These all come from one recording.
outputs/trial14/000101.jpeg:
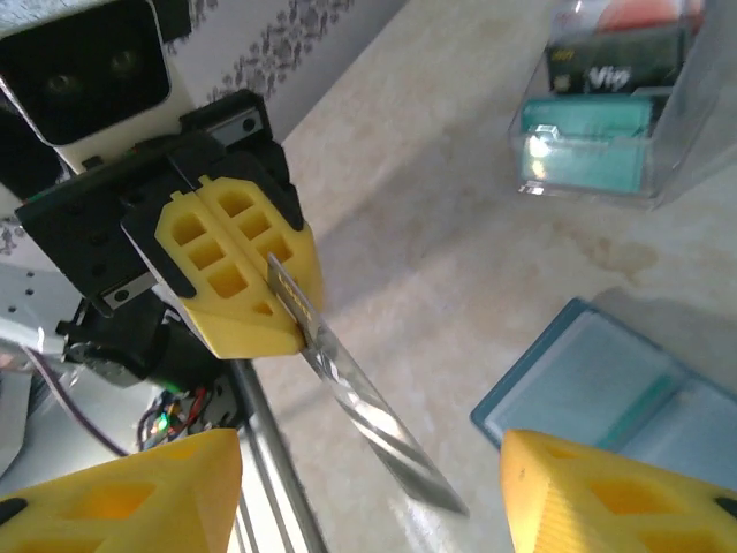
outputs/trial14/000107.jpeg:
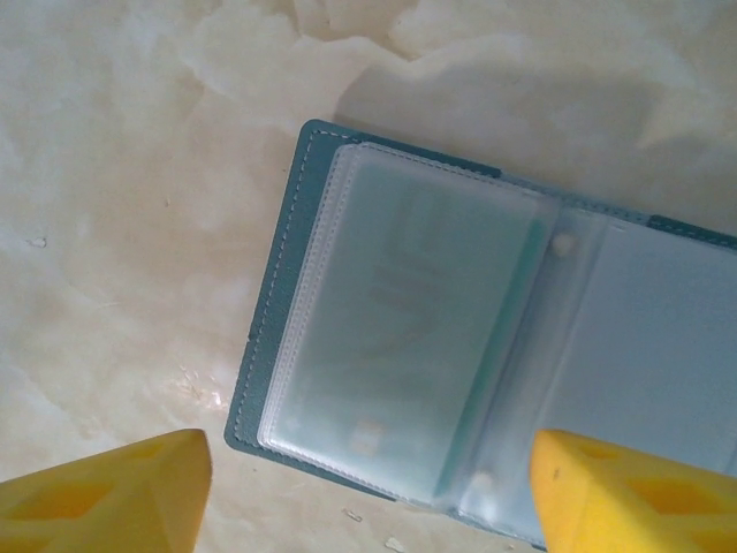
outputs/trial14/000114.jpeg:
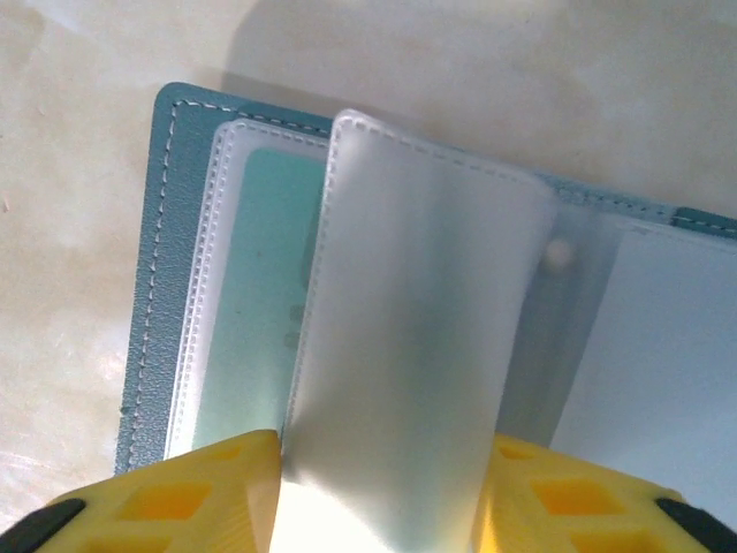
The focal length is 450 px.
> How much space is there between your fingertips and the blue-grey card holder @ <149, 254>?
6.2 centimeters
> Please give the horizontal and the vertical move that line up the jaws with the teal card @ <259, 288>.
Left 2.3 centimeters, then up 3.1 centimeters
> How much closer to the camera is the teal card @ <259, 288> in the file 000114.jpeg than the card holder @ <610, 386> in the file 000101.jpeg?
15.3 centimeters
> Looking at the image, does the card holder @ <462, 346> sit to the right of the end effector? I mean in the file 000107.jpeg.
Yes
